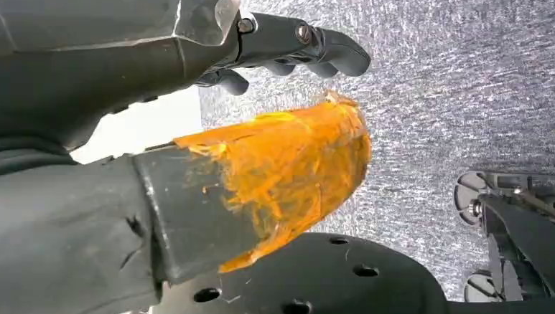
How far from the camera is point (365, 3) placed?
0.55 m

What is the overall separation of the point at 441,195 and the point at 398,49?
0.25m

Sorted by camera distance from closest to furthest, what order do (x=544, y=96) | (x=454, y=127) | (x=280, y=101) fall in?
1. (x=544, y=96)
2. (x=454, y=127)
3. (x=280, y=101)

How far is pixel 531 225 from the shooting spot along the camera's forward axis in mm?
256

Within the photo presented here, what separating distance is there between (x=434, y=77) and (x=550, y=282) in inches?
14.42

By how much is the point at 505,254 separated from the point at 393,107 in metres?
0.34

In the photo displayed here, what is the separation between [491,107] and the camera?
1.369ft

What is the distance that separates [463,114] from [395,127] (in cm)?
11.2

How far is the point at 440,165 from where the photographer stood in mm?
484

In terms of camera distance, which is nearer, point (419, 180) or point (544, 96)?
point (544, 96)

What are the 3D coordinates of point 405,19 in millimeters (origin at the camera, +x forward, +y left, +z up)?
(493, -210, 226)

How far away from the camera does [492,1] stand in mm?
398

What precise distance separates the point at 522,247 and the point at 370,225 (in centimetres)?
39.1

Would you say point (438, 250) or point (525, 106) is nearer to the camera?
point (525, 106)

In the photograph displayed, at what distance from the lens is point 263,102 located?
82.6cm

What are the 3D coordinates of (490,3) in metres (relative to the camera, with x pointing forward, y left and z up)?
(0.400, -0.287, 0.208)

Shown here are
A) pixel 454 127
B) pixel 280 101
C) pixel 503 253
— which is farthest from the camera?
pixel 280 101

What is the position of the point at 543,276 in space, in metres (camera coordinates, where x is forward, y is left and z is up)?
(0.185, -0.164, -0.074)

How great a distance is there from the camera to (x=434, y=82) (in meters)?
0.47

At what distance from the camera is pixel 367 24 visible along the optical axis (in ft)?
1.80

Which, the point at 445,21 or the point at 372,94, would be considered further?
the point at 372,94

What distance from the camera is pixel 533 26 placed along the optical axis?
1.211 feet

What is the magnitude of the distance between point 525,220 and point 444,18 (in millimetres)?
320
